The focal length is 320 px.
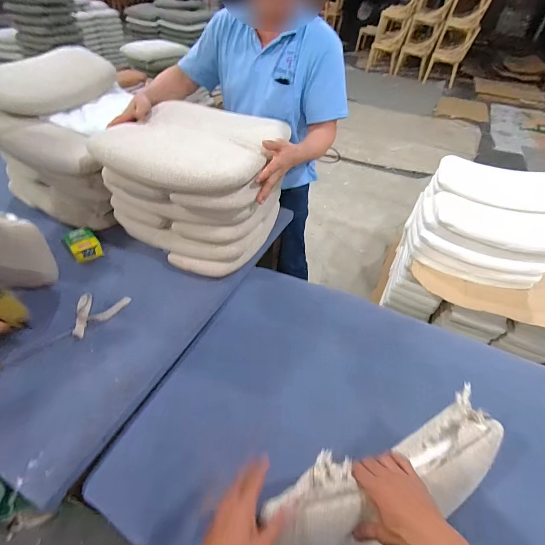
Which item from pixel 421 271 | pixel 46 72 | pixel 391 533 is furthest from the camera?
pixel 421 271

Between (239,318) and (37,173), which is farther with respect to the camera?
(37,173)

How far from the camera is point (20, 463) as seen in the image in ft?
1.99

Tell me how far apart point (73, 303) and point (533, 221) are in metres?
1.54

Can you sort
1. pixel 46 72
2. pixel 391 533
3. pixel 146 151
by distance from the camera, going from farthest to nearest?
pixel 46 72
pixel 146 151
pixel 391 533

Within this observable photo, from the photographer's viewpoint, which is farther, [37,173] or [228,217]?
[37,173]

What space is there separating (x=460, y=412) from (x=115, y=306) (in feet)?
2.69

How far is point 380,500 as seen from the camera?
1.389 feet

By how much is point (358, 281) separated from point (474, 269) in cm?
95.6

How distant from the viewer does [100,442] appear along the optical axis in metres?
0.65

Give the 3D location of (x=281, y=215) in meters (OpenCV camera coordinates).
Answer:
(0.033, -0.218, 1.237)

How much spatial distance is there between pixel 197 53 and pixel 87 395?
1089mm

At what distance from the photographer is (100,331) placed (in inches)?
32.30

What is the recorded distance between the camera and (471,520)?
0.58 m

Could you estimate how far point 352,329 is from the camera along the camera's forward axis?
0.92 meters

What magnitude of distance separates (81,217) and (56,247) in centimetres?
12.5

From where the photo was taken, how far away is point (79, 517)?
1.17 metres

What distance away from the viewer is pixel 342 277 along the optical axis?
2162mm

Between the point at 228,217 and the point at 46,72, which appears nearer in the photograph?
the point at 228,217

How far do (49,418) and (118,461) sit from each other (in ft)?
0.54

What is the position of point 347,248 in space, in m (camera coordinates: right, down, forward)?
(0.528, -0.166, 2.262)

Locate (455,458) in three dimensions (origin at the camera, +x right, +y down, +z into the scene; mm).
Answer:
(288, 292, 506)

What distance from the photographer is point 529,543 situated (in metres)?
0.57
